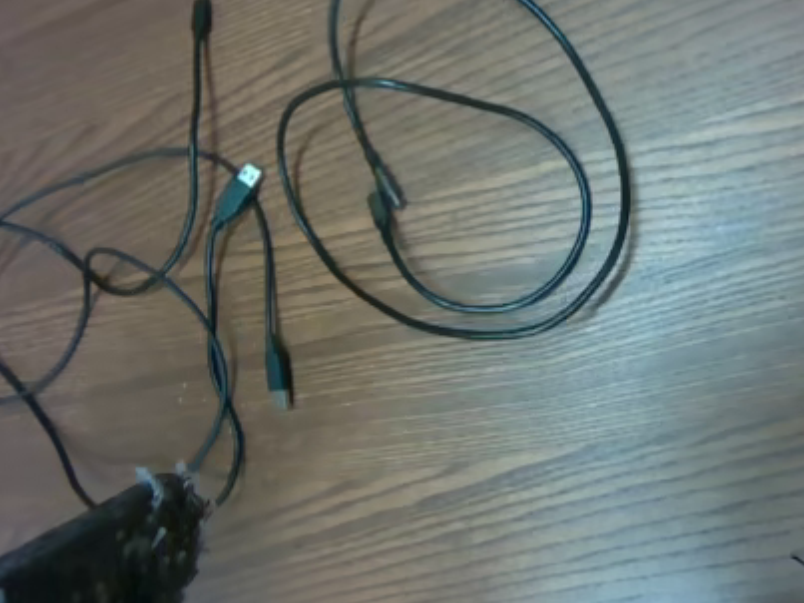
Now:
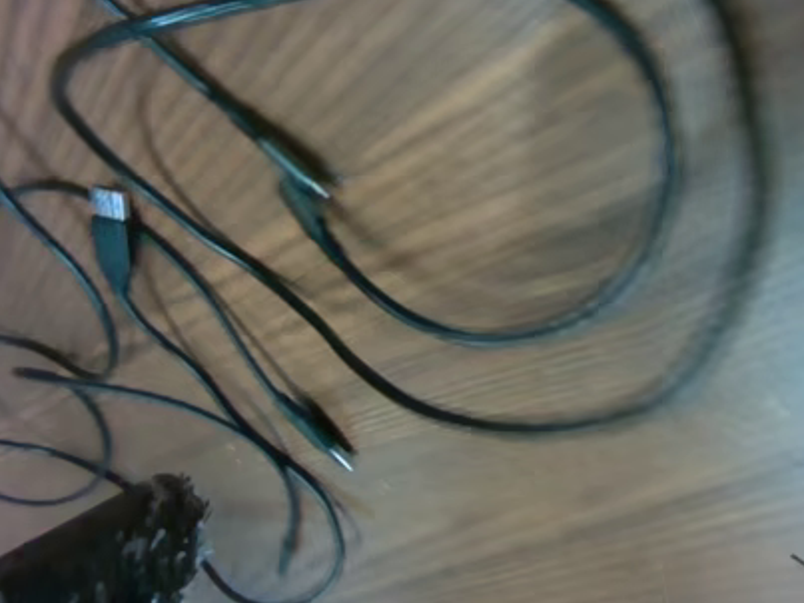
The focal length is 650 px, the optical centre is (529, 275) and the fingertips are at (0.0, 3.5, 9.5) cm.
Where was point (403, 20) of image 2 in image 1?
[483, 140]
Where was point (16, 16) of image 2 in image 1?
[272, 70]
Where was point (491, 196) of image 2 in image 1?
[484, 234]
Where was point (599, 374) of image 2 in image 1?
[499, 359]
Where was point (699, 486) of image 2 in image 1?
[532, 463]
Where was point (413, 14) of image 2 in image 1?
[489, 139]
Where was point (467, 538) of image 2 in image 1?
[334, 503]
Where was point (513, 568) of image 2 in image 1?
[359, 537]
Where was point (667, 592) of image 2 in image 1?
[472, 568]
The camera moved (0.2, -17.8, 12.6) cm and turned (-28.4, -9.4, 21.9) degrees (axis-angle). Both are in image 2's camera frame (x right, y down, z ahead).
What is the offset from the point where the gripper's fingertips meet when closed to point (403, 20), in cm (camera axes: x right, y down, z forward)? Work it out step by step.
Match in image 1: (483, 140)
Lens distortion: small
With the camera's turn undone = (483, 140) rotated by (28.4, 9.4, -21.9) degrees = (459, -246)
Shift in y = -246 − 20 = -266 px
Pixels from centre = -246 − 275 = -521 px
Depth = (focal length × move down − pixels from centre × move ahead) ÷ shift = (650 × (-17.8) − (-521) × 12.6) ÷ (-266) = (-11570 − (-6564.6)) ÷ (-266) = -5005.4 ÷ (-266) = 18.8 cm
Right of the camera = (x − centre x) × depth ÷ focal length = (403 − 529) × 18.8 ÷ 650 = -3.6 cm
Down from the camera = (y − centre y) × depth ÷ focal length = (20 − 275) × 18.8 ÷ 650 = -7.4 cm
From the fingertips = (right, down, depth) − fingertips = (-3.6, -7.4, 18.8) − (0.0, 3.5, 9.5) = (-3.6, -10.9, 9.3) cm
Would the fingertips close on that exact spot? no
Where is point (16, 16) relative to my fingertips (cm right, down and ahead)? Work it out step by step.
Match in image 1: (272, 70)
Lens distortion: small
With the camera's turn undone = (272, 70) rotated by (28.4, 9.4, -21.9) degrees = (195, -213)
Shift in y = -213 − 16 = -229 px
Pixels from centre = -213 − 275 = -488 px
Depth = (focal length × move down − pixels from centre × move ahead) ÷ shift = (650 × (-17.8) − (-488) × 12.6) ÷ (-229) = (-11570 − (-6148.8)) ÷ (-229) = -5421.2 ÷ (-229) = 23.7 cm
Right of the camera ≈ -18.9 cm
Down from the camera ≈ -9.6 cm
From the fingertips = (right, down, depth) − fingertips = (-18.9, -9.6, 23.7) − (0.0, 3.5, 9.5) = (-18.9, -13.1, 14.2) cm
Would the fingertips close on that exact spot? no
